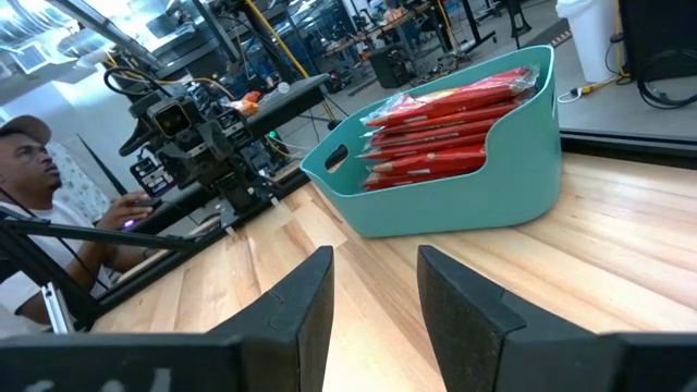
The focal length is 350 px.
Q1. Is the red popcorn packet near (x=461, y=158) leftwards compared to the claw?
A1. no

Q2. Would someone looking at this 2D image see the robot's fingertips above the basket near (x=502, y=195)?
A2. no

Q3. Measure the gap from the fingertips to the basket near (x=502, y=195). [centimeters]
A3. 24.2 cm

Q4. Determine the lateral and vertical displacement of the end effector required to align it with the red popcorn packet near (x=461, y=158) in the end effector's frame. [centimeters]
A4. right by 10.8 cm, down by 3.4 cm

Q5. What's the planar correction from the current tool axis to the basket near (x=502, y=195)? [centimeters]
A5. right by 12.9 cm, down by 5.2 cm

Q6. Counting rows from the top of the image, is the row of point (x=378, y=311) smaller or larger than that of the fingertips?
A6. larger

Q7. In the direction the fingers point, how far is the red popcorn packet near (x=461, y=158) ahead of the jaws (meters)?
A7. 0.258 m

